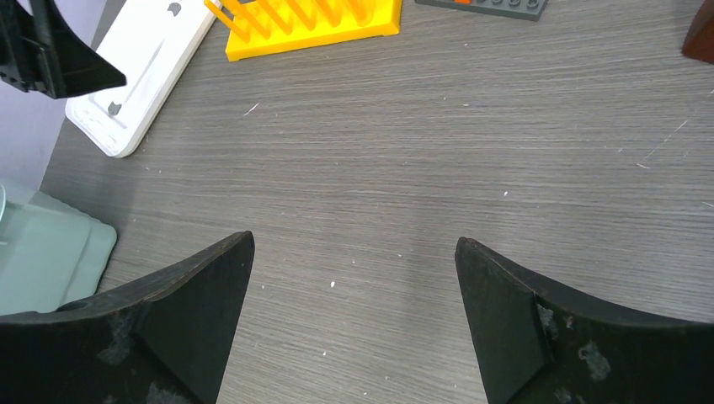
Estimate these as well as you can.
the teal bin at x=58, y=243 left/right of gripper = Left.
end effector to the teal bin at x=58, y=243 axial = 14.5 centimetres.
